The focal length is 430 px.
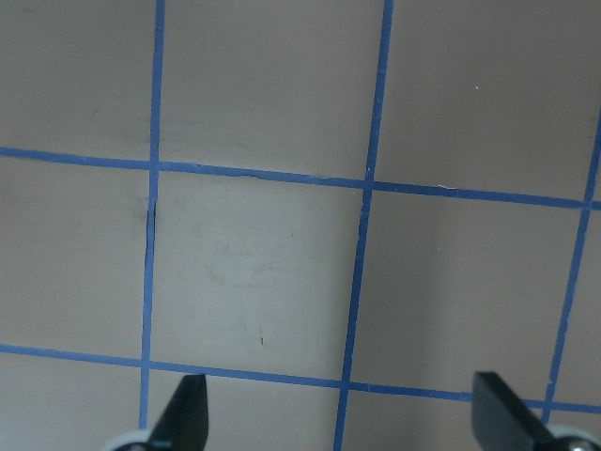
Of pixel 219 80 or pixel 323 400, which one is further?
pixel 323 400

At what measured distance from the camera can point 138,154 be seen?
1.590 ft

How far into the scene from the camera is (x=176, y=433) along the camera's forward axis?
0.11m

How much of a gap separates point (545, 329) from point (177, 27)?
0.53 meters

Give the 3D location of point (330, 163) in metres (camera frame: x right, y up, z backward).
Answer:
(0.028, 0.067, -0.479)

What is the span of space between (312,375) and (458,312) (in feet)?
0.61

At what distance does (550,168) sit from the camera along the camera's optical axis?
0.47 meters

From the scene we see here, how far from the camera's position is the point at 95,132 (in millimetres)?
483

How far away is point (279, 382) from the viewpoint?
518 mm

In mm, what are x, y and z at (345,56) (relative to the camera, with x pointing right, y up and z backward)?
(43, 179, -462)

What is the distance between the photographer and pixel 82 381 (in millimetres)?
527

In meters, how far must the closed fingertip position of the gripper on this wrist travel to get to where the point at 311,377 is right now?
0.38

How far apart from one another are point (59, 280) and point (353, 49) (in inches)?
16.75

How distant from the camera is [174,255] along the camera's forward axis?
0.50 meters

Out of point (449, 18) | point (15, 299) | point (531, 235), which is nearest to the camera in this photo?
point (449, 18)

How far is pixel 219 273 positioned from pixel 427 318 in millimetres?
246

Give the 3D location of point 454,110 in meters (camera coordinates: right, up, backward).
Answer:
(0.161, 0.123, -0.466)

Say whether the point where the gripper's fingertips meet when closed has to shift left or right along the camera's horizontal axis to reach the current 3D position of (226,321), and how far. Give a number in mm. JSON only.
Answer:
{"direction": "left", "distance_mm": 103}

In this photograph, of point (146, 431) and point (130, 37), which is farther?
point (146, 431)

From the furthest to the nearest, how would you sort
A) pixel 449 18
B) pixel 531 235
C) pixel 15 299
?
pixel 15 299 > pixel 531 235 > pixel 449 18

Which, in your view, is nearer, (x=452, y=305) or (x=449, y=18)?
(x=449, y=18)

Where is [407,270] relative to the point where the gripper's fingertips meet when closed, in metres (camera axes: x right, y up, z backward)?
(0.104, 0.007, -0.333)

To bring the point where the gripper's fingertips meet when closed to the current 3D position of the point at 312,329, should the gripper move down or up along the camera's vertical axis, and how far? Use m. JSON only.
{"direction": "down", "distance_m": 0.064}

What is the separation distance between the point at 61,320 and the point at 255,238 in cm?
25.5

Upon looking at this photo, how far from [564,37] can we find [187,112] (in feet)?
1.34

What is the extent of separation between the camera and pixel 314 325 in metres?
0.51

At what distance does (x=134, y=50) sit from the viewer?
46.8 centimetres
